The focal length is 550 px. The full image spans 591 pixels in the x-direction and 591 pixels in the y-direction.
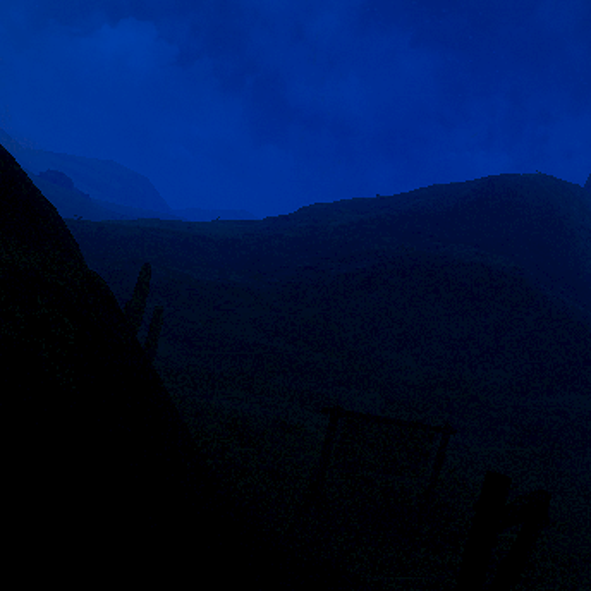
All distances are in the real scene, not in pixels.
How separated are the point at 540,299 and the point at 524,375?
750cm

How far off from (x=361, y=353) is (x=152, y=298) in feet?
47.1

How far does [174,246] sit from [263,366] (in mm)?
23704

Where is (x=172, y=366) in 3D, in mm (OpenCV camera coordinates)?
(-5534, 3278, 25578)

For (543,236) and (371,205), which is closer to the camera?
(543,236)

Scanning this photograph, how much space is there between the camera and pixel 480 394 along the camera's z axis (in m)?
27.1

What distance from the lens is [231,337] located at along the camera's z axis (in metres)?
31.0

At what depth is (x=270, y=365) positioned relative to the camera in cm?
2844

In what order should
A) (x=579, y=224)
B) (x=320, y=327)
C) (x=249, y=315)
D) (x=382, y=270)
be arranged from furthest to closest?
(x=579, y=224) > (x=382, y=270) > (x=249, y=315) > (x=320, y=327)

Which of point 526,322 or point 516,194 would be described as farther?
point 516,194

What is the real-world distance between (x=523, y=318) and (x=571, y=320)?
10.3ft

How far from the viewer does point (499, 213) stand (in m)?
49.8

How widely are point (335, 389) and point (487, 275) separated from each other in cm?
1602

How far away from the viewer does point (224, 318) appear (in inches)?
1333

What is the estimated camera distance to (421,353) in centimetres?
3318

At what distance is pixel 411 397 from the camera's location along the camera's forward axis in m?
26.6

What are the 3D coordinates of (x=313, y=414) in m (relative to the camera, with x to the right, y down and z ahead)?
(0.72, 4.79, 21.79)

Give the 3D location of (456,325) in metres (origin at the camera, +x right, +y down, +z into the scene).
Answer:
(10.38, 1.92, 34.68)

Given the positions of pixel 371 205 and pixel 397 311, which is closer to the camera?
pixel 397 311

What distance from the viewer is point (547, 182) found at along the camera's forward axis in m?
55.9

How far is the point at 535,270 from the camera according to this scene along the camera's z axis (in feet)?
141

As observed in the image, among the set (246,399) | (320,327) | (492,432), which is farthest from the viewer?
(320,327)

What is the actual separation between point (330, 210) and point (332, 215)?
1.99 metres
